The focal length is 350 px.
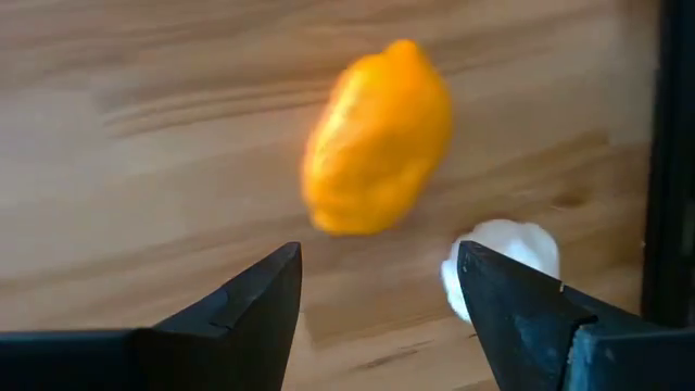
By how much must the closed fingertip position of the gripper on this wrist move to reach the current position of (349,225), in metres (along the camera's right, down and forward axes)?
(-0.013, -0.008, 0.026)

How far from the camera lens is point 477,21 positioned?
0.502 ft

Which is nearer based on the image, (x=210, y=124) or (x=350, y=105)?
(x=350, y=105)

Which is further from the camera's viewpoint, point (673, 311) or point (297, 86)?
point (673, 311)

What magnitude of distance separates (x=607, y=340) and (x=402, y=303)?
14.9cm

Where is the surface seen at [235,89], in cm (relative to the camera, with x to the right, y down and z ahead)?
(-5.2, -4.6, 15.3)

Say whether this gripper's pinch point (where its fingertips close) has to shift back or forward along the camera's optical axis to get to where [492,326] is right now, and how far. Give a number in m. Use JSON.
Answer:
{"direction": "back", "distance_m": 0.024}

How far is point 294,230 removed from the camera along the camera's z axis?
176 millimetres

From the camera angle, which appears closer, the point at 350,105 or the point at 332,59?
the point at 350,105

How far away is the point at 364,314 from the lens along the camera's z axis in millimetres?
196

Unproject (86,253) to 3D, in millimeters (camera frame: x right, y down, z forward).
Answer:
(-130, 28, 169)

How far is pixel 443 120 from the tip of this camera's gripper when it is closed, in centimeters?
5.1

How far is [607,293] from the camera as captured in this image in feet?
0.685

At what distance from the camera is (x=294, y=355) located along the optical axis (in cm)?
20.1

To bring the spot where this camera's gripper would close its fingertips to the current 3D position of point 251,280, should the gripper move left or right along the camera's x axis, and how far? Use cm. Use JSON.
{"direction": "left", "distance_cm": 3.3}

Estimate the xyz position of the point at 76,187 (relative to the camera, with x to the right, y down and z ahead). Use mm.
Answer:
(-127, -4, 159)

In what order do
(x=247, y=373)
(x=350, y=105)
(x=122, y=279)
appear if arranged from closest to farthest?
(x=247, y=373) < (x=350, y=105) < (x=122, y=279)

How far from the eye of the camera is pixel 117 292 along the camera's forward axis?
178mm

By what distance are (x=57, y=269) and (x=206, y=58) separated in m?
0.128

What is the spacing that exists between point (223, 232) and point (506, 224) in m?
0.137

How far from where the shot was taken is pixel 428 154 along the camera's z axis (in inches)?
4.85

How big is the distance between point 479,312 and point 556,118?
12.4cm

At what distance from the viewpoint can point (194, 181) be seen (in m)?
0.164

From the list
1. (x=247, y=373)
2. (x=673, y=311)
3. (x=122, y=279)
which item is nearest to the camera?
(x=247, y=373)

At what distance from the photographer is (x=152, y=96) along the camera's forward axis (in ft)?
0.492

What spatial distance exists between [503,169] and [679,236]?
0.349 feet

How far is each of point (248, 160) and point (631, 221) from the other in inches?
8.15
